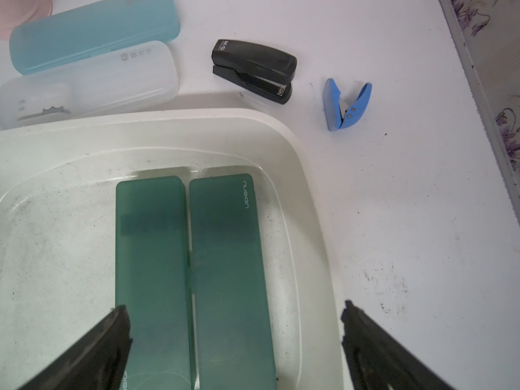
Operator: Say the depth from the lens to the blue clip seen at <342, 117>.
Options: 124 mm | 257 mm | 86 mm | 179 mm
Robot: 257 mm
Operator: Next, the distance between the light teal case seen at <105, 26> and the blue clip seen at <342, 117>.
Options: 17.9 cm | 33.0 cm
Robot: 33.0 cm
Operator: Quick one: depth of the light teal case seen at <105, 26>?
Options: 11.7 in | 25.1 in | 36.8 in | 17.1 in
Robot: 11.7 in
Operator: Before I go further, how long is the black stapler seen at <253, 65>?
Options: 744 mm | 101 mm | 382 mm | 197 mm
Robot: 101 mm
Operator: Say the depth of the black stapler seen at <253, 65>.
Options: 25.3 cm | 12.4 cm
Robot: 25.3 cm
